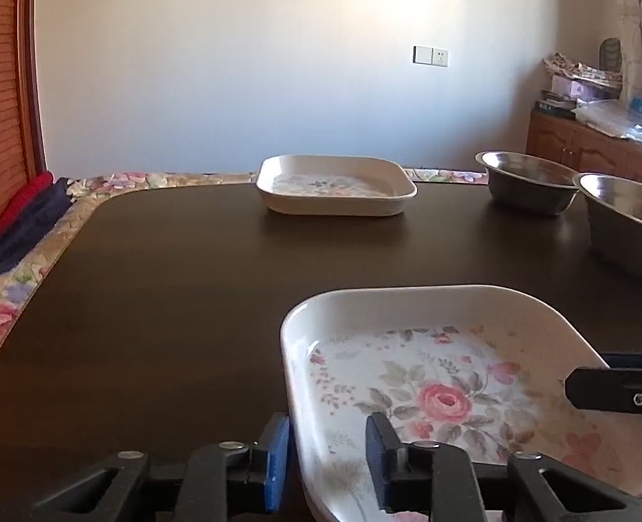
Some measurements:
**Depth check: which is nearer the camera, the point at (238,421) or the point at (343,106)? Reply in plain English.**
In the comparison between the point at (238,421) and the point at (343,106), the closer to the camera is the point at (238,421).

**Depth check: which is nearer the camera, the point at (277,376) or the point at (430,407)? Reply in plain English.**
In the comparison between the point at (277,376) and the point at (430,407), the closer to the camera is the point at (430,407).

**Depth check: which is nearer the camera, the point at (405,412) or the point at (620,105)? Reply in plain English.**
In the comparison between the point at (405,412) and the point at (620,105), the closer to the camera is the point at (405,412).

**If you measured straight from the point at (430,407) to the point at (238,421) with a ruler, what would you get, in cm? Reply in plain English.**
The segment joining the point at (430,407) and the point at (238,421) has a length of 8.1 cm.

